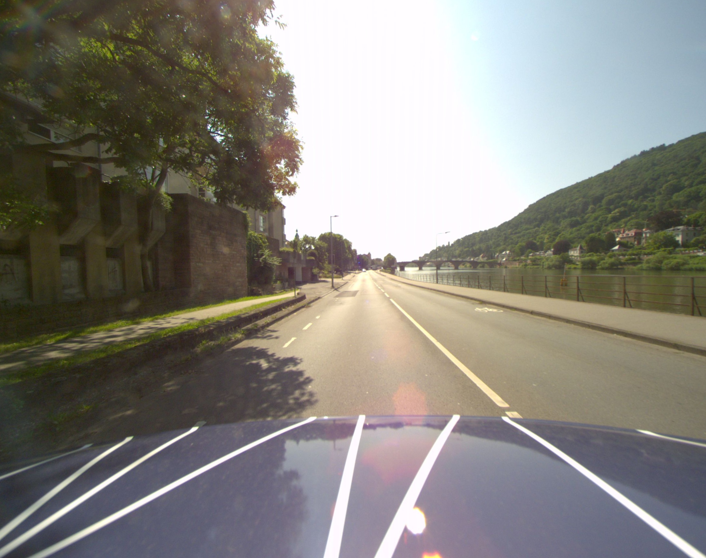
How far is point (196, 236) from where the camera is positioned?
13.2 metres

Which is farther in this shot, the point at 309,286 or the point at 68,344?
the point at 309,286

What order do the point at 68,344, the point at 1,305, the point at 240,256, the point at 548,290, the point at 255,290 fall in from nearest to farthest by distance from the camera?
the point at 68,344 → the point at 1,305 → the point at 548,290 → the point at 240,256 → the point at 255,290

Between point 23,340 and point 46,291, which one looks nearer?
point 23,340

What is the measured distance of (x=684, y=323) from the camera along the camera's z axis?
6.90 meters

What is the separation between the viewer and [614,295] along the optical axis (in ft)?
30.7

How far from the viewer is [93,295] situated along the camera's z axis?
923 centimetres

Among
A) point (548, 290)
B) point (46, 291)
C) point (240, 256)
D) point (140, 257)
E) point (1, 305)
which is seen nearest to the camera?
point (1, 305)

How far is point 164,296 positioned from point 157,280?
1.22 metres

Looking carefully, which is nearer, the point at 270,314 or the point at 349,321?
the point at 349,321

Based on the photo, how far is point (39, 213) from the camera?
20.6 feet

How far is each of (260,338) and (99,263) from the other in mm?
6374

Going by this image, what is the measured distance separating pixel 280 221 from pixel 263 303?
1246 inches

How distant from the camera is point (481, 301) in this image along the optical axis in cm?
1441

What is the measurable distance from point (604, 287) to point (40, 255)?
1762 centimetres

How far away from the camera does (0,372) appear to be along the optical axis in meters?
4.58

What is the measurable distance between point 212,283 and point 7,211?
9.63 m

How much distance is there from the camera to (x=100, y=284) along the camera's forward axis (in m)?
9.46

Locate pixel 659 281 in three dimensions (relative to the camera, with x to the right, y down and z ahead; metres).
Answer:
(9.02, 0.06, 7.88)

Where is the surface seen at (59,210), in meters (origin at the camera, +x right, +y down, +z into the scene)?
(-8.24, -1.92, 8.11)

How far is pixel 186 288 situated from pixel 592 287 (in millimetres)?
16672

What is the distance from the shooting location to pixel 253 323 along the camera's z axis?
8997 mm

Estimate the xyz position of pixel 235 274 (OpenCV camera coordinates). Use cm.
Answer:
(-702, -25, 1698)
